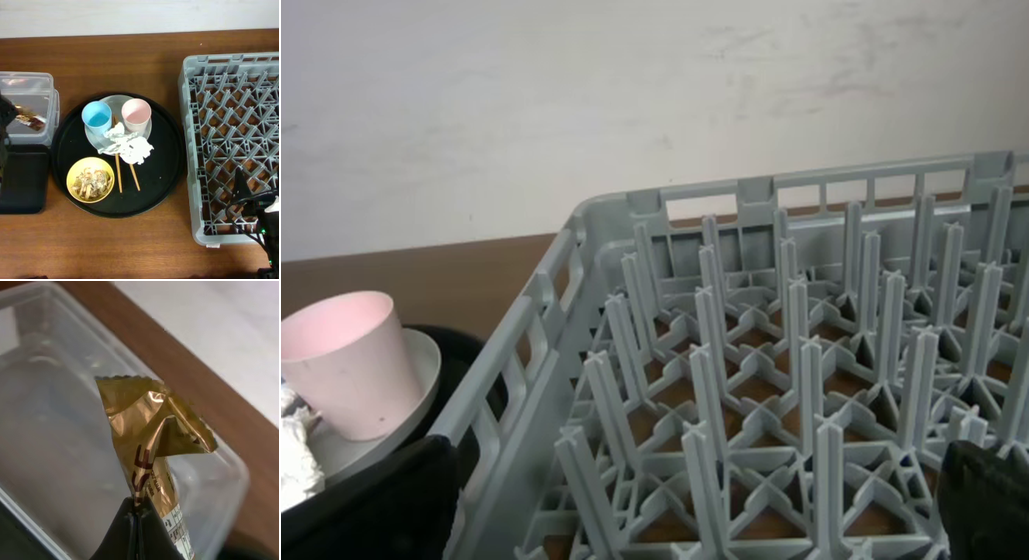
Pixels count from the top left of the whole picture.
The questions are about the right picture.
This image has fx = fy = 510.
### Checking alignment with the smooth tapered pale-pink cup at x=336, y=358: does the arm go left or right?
left

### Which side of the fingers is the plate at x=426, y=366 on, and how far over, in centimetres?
20.2 cm left

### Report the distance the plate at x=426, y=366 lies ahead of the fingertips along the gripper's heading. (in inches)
9.5 in

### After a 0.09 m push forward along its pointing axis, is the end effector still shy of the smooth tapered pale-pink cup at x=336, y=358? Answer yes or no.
yes

